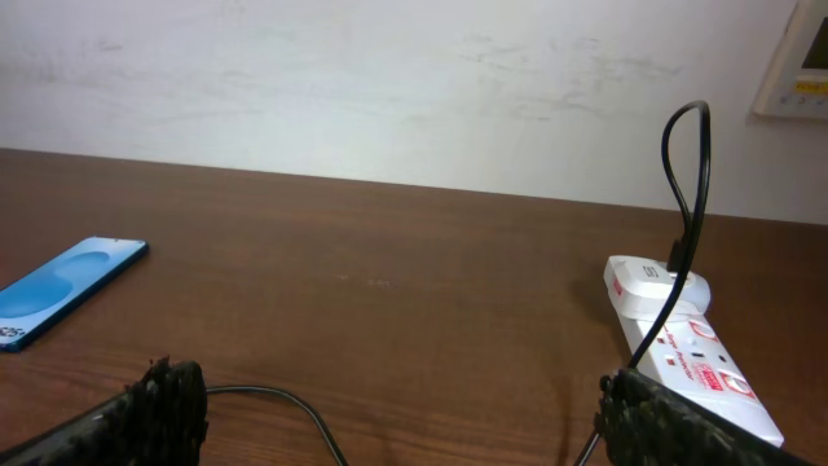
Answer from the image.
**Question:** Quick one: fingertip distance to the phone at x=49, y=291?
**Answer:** 16.8 inches

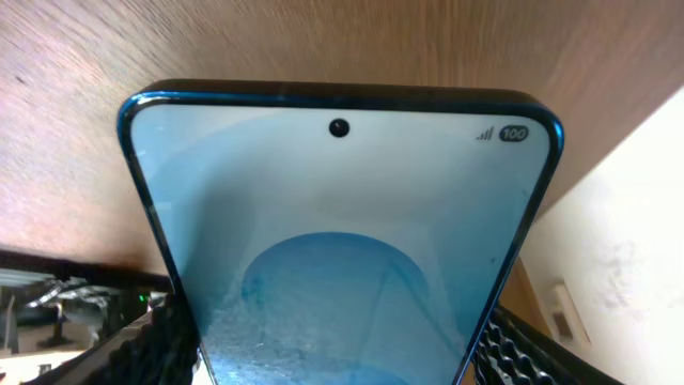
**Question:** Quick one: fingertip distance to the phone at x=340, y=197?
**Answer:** 1.7 inches

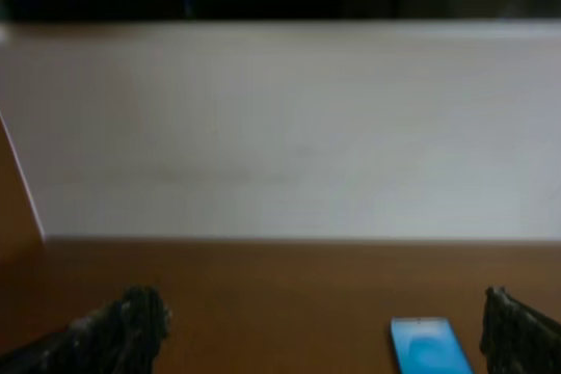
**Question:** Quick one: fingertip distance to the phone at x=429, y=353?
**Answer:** 13.3 inches

